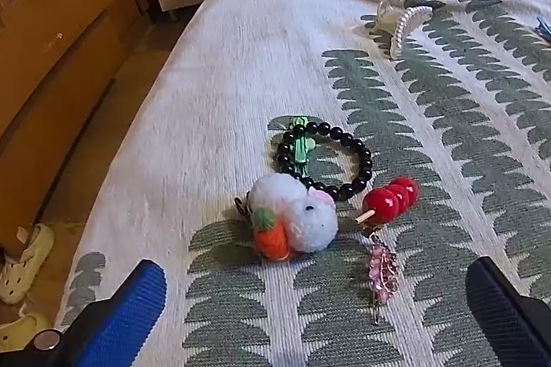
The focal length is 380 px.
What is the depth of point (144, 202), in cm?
26.4
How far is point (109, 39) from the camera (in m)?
1.06
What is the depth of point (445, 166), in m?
0.24
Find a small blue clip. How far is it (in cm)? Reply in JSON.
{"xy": [544, 30], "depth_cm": 33.0}
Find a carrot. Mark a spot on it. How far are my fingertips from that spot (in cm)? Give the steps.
Where the fingertips would meet: at (308, 254), depth: about 13.1 cm
Carrot: at (270, 241), depth: about 18.5 cm
Forward = object depth - fingertip depth = 18.5 - 13.1 = 5.4 cm
Right of the fingertips: about -1.9 cm
Down from the fingertips: about 0.8 cm
Straight-line distance = sqrt(forward^2 + right^2 + down^2) = sqrt(5.4^2 + (-1.9)^2 + 0.8^2) = 5.8 cm
